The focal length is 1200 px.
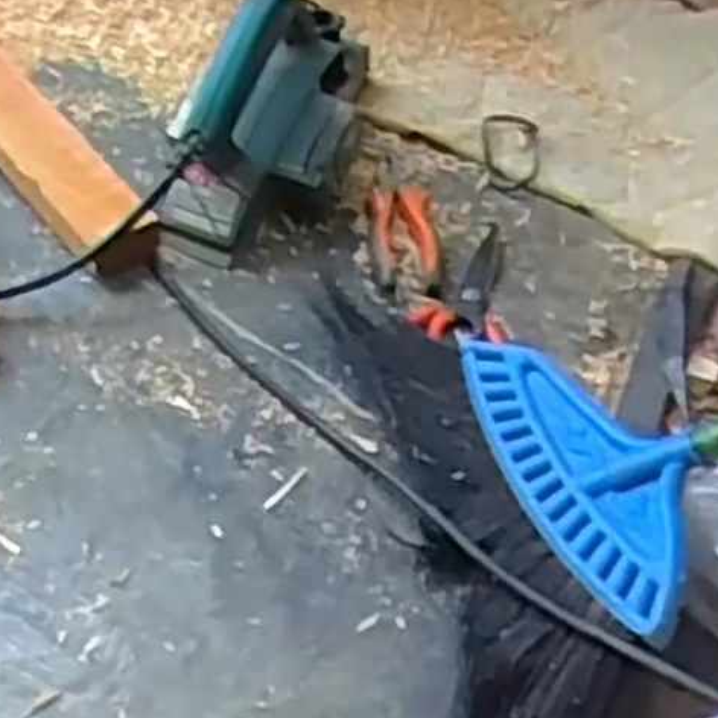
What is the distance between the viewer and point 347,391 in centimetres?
81.8

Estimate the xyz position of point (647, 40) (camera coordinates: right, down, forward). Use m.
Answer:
(0.246, -0.273, 1.022)

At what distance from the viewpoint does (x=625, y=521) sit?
689 millimetres

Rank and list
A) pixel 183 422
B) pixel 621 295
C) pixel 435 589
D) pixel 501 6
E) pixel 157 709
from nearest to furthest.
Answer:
pixel 157 709
pixel 435 589
pixel 183 422
pixel 621 295
pixel 501 6

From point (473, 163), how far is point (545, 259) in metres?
0.111

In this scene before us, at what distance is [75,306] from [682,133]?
1.635ft

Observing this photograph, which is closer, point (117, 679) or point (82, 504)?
point (117, 679)

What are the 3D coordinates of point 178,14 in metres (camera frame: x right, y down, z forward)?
(-0.166, -0.317, 1.077)

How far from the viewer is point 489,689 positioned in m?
0.674

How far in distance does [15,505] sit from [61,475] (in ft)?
0.118

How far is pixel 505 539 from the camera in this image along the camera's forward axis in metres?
0.719

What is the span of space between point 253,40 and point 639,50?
1.150 feet

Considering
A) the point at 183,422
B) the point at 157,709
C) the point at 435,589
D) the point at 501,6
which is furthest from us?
the point at 501,6

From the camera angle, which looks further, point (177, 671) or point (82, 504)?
point (82, 504)

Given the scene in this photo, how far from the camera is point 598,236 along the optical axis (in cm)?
92.7

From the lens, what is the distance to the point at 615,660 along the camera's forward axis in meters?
0.654

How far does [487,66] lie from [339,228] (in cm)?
23.6

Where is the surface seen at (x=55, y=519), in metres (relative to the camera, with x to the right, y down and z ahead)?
(-0.188, 0.099, 0.742)

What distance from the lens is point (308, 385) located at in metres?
0.825

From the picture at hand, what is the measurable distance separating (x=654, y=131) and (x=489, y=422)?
34.7 cm

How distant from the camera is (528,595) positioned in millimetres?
689

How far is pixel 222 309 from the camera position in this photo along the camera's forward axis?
33.95 inches

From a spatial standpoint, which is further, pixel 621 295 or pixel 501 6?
pixel 501 6
